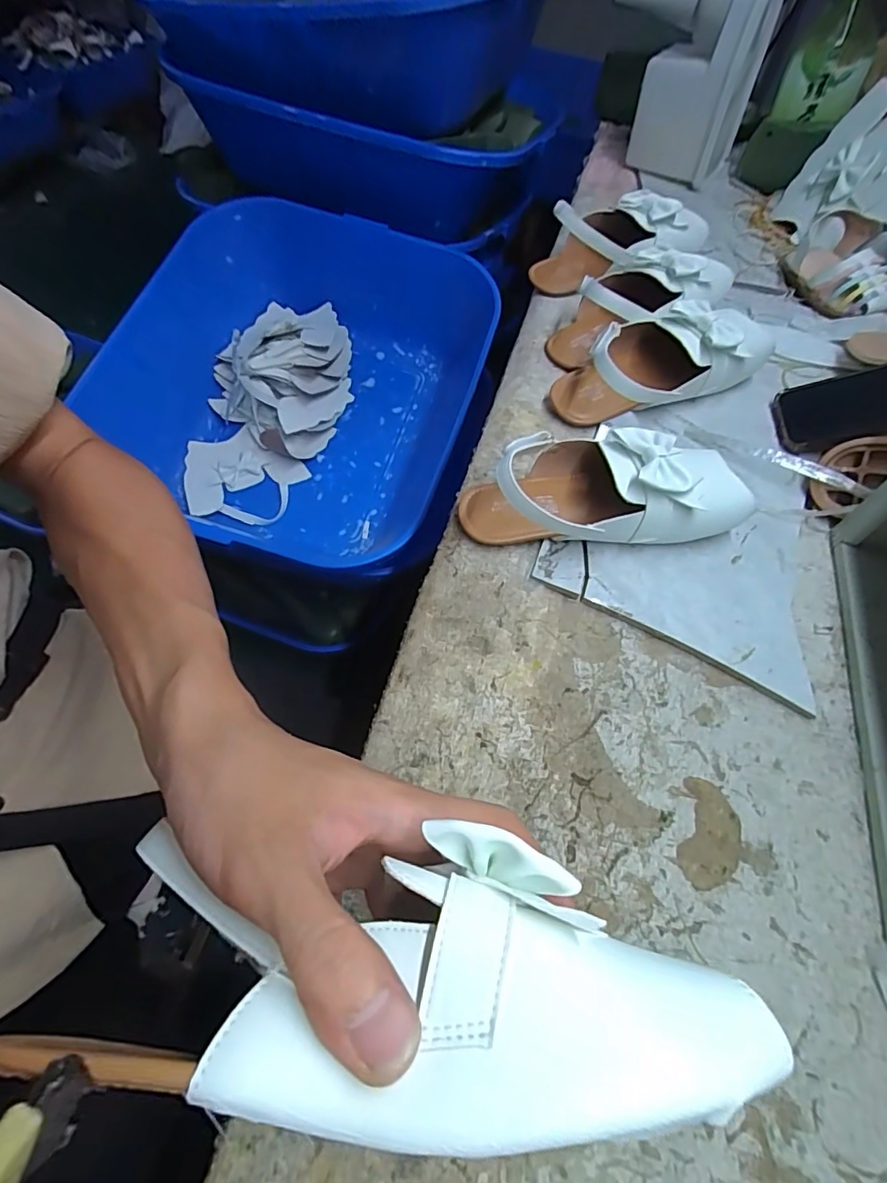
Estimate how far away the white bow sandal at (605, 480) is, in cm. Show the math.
Edges: (457, 506), (755, 503)
True span ≈ 22.4 cm
Span in pixels = √((755 − 457)² + (506 − 503)²) = 298 px
Focal length ≈ 520 px
Distance from the camera = focal length × true span / span in pixels = 520 × 22.4 / 298 = 39.1 cm
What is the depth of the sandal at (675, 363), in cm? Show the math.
Edges: (547, 396), (774, 338)
True span ≈ 21.0 cm
Span in pixels = √((774 − 547)² + (396 − 338)²) = 234 px
Distance from the camera = focal length × true span / span in pixels = 520 × 21.0 / 234 = 46.7 cm
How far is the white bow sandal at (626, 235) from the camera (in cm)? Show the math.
Edges: (528, 276), (701, 217)
True span ≈ 20.0 cm
Span in pixels = √((701 − 528)² + (276 − 217)²) = 183 px
Distance from the camera = focal length × true span / span in pixels = 520 × 20.0 / 183 = 56.8 cm
